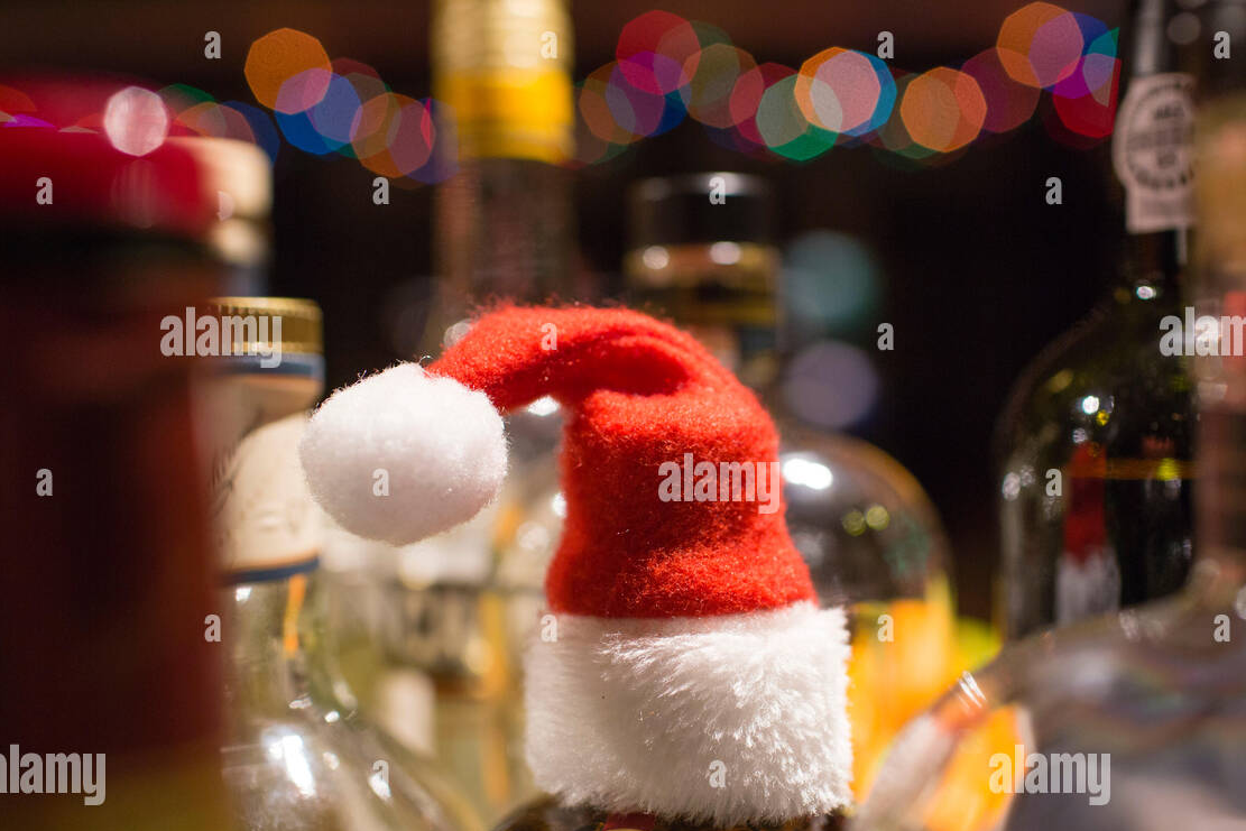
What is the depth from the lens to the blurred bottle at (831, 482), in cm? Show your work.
Edges: (671, 174), (917, 713)
True span parallel to the image plane: about 28.1 cm
Apparent span = sqrt((917 - 671)^2 + (713 - 174)^2) = 592 px
Focal length: about 1200 px
Distance from the camera = focal length * true span / apparent span = 1200 * 28.1 / 592 = 57.0 cm
